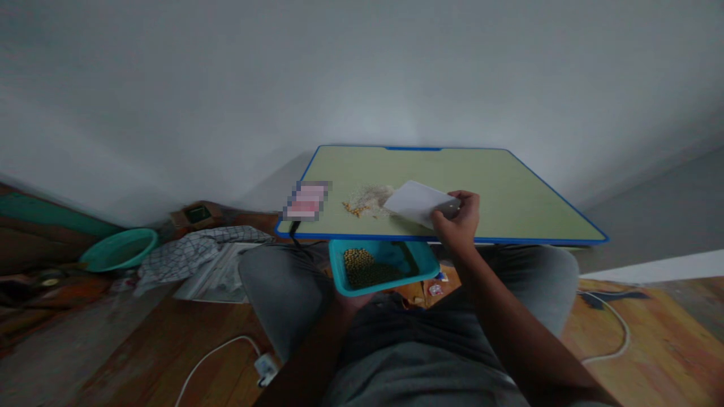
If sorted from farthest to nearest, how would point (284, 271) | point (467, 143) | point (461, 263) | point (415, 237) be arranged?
point (467, 143)
point (284, 271)
point (415, 237)
point (461, 263)

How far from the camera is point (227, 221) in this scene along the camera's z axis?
3.680 feet

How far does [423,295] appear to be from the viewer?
84.4 centimetres

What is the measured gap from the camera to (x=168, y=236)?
960 mm

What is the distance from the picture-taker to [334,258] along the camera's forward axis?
0.329 metres

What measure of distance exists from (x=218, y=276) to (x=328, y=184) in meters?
0.843

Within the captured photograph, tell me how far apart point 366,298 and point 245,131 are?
895 millimetres

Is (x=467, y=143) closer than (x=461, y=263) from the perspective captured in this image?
No

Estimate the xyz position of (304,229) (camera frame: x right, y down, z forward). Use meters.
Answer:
(-0.125, 0.063, 0.344)

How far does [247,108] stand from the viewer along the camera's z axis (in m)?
0.671

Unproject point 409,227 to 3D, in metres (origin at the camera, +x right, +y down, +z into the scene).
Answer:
(0.080, 0.062, 0.355)

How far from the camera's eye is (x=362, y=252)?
42.4 centimetres

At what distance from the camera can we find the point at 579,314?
0.757 meters

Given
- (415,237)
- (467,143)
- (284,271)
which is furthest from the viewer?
(467,143)

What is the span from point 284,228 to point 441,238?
0.283 metres

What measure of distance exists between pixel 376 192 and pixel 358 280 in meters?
0.258

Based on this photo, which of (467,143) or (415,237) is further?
(467,143)

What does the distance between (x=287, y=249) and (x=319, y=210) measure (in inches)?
8.67

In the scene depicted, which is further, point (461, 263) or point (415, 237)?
point (415, 237)

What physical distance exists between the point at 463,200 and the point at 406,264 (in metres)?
0.225

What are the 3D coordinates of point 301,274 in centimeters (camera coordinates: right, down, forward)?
(-16.1, 22.2, 42.5)

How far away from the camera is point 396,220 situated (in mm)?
363

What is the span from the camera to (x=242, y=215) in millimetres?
1242
